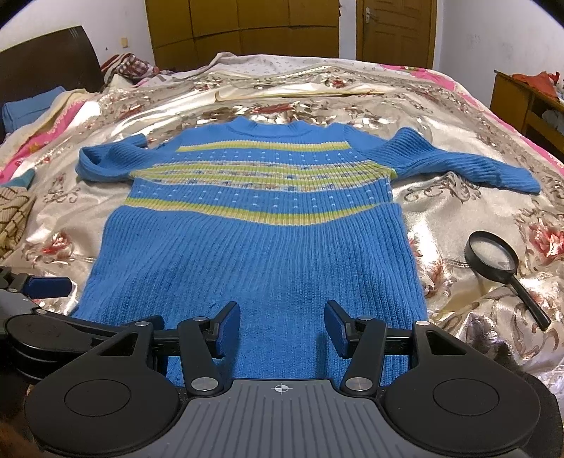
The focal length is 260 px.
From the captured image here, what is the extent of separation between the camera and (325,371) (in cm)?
15.3

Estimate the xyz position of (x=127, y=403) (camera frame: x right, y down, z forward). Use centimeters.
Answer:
(-3.5, 3.6, 4.4)

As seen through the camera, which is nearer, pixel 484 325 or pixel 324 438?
pixel 324 438

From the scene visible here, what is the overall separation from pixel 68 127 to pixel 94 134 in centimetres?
26.3

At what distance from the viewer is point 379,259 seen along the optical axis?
0.20 m

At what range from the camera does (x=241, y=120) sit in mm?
444

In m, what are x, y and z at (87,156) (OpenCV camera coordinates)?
(-0.365, -0.162, 0.378)

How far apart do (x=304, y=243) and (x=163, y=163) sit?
0.27 metres

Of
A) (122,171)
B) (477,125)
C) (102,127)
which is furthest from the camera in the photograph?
(102,127)

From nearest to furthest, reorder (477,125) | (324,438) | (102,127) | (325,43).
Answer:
(324,438) < (477,125) < (102,127) < (325,43)

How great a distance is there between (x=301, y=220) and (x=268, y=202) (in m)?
0.05

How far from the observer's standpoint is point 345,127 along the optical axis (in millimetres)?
409

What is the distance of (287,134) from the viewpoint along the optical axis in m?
0.42

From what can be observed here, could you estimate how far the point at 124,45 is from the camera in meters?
1.36

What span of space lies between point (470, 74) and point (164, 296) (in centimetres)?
282.0

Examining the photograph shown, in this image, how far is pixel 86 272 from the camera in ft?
0.78

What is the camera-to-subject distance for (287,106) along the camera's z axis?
1.681 feet

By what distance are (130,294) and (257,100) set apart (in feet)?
1.91

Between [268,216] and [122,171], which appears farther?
[122,171]

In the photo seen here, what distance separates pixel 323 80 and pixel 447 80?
66.9 centimetres

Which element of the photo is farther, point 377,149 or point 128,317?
point 377,149

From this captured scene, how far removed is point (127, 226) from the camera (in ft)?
0.84

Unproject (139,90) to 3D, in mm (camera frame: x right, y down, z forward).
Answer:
(-583, -621, 826)
